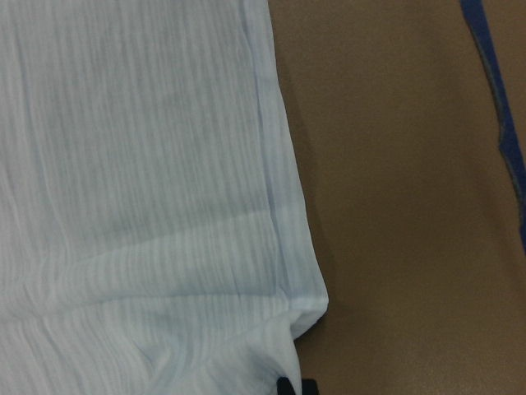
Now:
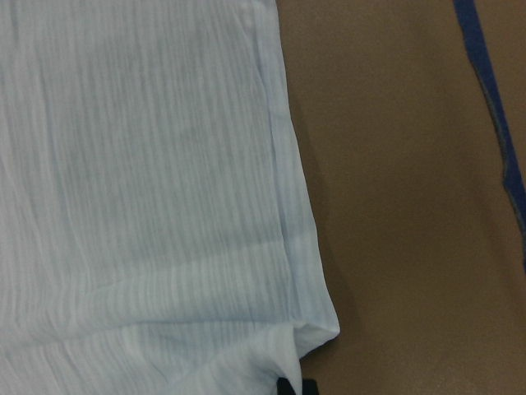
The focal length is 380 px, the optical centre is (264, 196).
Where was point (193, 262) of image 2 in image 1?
[177, 233]
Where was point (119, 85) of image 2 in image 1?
[99, 49]
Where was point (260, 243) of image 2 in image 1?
[246, 213]
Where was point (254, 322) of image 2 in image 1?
[239, 295]
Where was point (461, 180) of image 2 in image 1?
[456, 146]
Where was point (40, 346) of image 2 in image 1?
[18, 323]
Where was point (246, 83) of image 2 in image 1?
[231, 45]
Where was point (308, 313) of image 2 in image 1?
[296, 285]
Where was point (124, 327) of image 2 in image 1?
[105, 302]
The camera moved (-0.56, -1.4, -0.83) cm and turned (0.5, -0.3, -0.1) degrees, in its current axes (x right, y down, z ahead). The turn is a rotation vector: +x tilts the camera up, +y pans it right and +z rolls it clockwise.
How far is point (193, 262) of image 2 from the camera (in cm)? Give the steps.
In image 1: (177, 233)
Lens distortion: small
Corrected for the turn = (177, 233) rotated by (-0.5, 0.3, 0.1) degrees = (179, 236)
Shift in y = 236 − 262 = -26 px
Pixels from centre = 236 − 196 = 40 px
Depth = (focal length × move down − pixels from centre × move ahead) ÷ shift = (380 × (-1.4) − 40 × (-0.83)) ÷ (-26) = (-532 − (-33.2)) ÷ (-26) = -498.8 ÷ (-26) = 19.2 cm
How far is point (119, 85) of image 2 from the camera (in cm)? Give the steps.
In image 1: (99, 49)
Lens distortion: small
Corrected for the turn = (99, 49) rotated by (-0.5, 0.3, 0.1) degrees = (102, 53)
Shift in y = 53 − 85 = -32 px
Pixels from centre = 53 − 196 = -143 px
Depth = (focal length × move down − pixels from centre × move ahead) ÷ shift = (380 × (-1.4) − (-143) × (-0.83)) ÷ (-32) = (-532 − 118.69) ÷ (-32) = -650.69 ÷ (-32) = 20.3 cm
